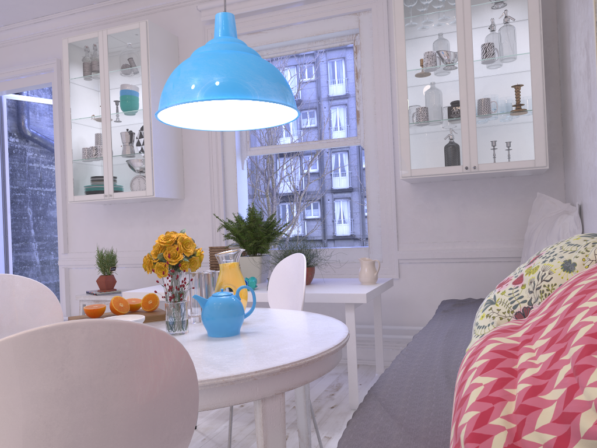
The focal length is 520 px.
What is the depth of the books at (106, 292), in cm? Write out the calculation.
Endpoints: (86, 293), (121, 291)
Physical span ≈ 26.7 cm
Span in pixels = √((121 − 86)² + (293 − 291)²) = 35 px
Distance from the camera = focal length × physical span ÷ span in pixels = 520 × 26.7 ÷ 35 = 396.7 cm
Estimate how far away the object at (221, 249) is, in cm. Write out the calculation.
Endpoints: (209, 256), (246, 254)
Physical span ≈ 26.4 cm
Span in pixels = √((246 − 209)² + (256 − 254)²) = 37 px
Distance from the camera = focal length × physical span ÷ span in pixels = 520 × 26.4 ÷ 37 = 371.0 cm
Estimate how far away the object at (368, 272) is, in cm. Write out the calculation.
Endpoints: (368, 258), (368, 284)
Physical span ≈ 15.7 cm
Span in pixels = 284 − 258 = 26 px
Distance from the camera = focal length × physical span ÷ span in pixels = 520 × 15.7 ÷ 26 = 314.0 cm
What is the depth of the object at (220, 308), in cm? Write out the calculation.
Endpoints: (201, 316), (255, 306)
Physical span ≈ 17.8 cm
Span in pixels = √((255 − 201)² + (316 − 306)²) = 55 px
Distance from the camera = focal length × physical span ÷ span in pixels = 520 × 17.8 ÷ 55 = 168.3 cm
